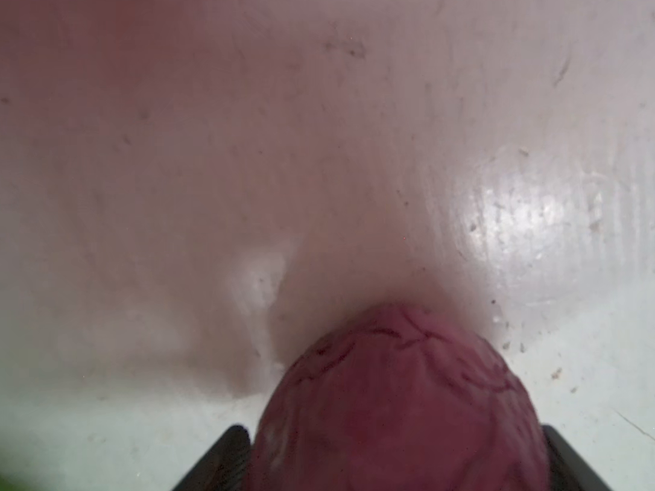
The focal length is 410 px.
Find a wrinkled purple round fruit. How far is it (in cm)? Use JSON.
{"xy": [396, 449], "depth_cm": 7.0}
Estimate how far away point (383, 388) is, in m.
0.076
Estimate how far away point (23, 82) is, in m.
0.070
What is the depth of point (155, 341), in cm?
9.6
